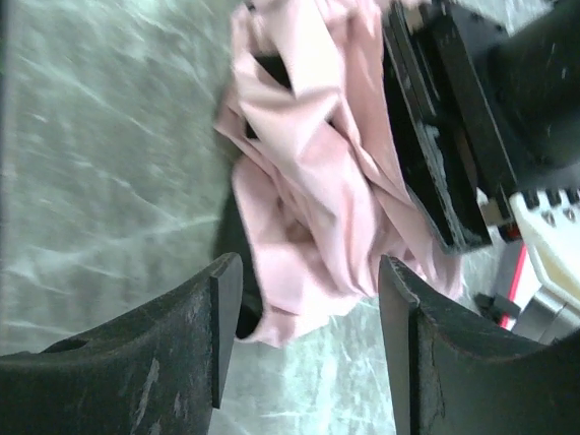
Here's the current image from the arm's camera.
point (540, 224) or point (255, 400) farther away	Point (255, 400).
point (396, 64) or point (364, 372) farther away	Point (364, 372).
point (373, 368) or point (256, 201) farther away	Point (373, 368).
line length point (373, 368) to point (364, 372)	1.1 centimetres.
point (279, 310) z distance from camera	21.6 centimetres.
